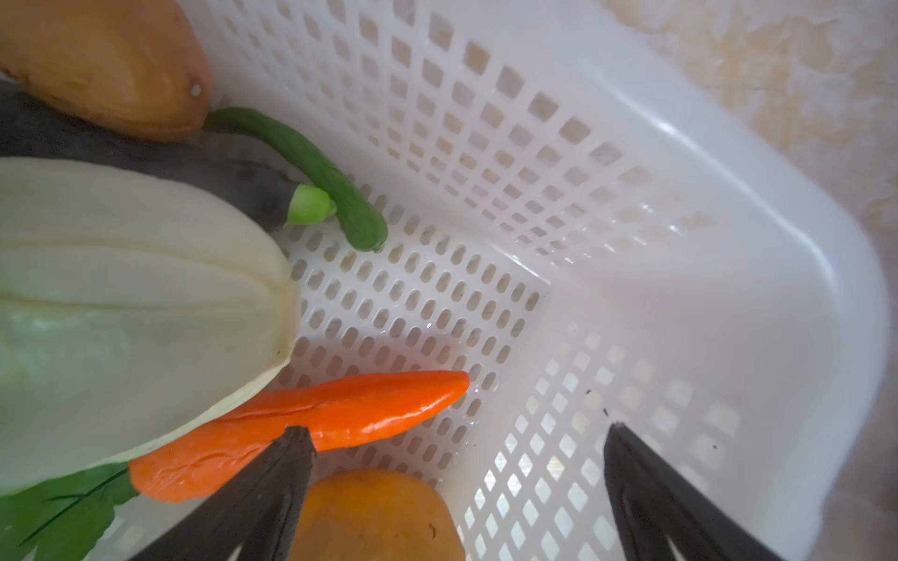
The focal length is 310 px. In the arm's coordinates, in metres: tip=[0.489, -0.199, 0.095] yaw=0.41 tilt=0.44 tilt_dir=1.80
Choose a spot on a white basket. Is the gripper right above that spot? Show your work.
White basket: pixel (506, 131)
Where the gripper would land: (441, 380)
Offset right in the image ≈ 0.018 m
Offset up in the image ≈ 0.090 m
Image right, in the arm's axes = (cos(yaw), sin(yaw)) = (cos(0.41), sin(0.41)) = (0.917, 0.399)
Image up, in the arm's axes = (-sin(yaw), cos(yaw)) = (-0.399, 0.917)
Move = offset right * image right + offset up * image up = 0.018 * (0.917, 0.399) + 0.090 * (-0.399, 0.917) = (-0.019, 0.090) m
New position = tip + move = (0.489, -0.199) + (-0.019, 0.090) = (0.470, -0.109) m
Distance to move = sqrt((-0.019)^2 + 0.090^2) = 0.092 m
Lined up (within 0.02 m)? 0.092 >= 0.02, so no
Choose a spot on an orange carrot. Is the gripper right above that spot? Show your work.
Orange carrot: pixel (357, 410)
Where the gripper would land: (441, 380)
Offset right in the image ≈ -0.037 m
Offset up in the image ≈ -0.009 m
Image right, in the arm's axes = (cos(yaw), sin(yaw)) = (cos(0.41), sin(0.41)) = (0.917, 0.399)
Image up, in the arm's axes = (-sin(yaw), cos(yaw)) = (-0.399, 0.917)
Move = offset right * image right + offset up * image up = -0.037 * (0.917, 0.399) + (-0.009) * (-0.399, 0.917) = (-0.030, -0.023) m
New position = tip + move = (0.489, -0.199) + (-0.030, -0.023) = (0.459, -0.222) m
Distance to move = sqrt((-0.030)^2 + (-0.023)^2) = 0.038 m
Lined up (within 0.02 m)? 0.038 >= 0.02, so no
